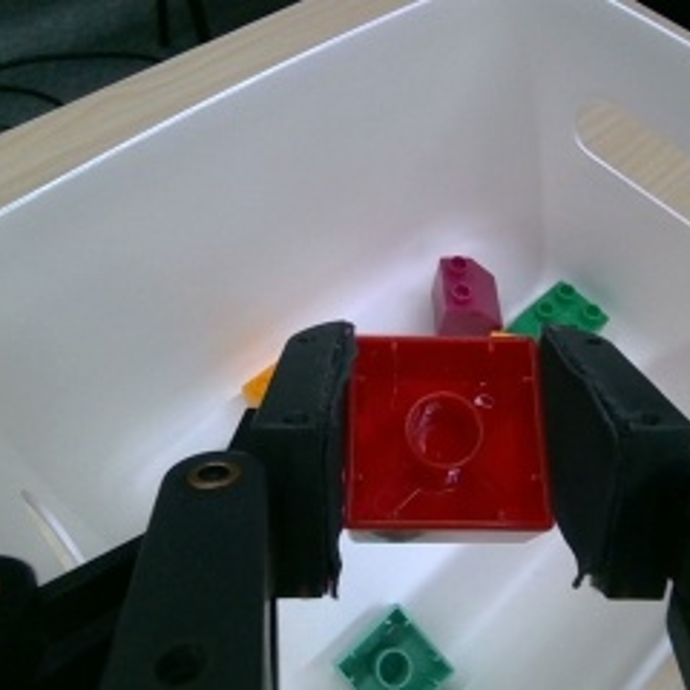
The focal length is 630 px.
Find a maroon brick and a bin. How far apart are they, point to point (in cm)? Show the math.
Maroon brick: at (467, 294), depth ≈ 30.1 cm
Bin: at (214, 217), depth ≈ 22.1 cm
Gap across the image ≈ 10.2 cm
Depth gap = 30.1 − 22.1 = 8.0 cm
Straight-line distance = √(gap across the image² + depth gap²) = √(10.2² + 8.0²) = 13.0 cm
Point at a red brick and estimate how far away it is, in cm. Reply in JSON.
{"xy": [444, 447], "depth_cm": 9.3}
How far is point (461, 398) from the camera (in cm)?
9.2
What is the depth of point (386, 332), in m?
0.318
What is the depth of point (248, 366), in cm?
29.3
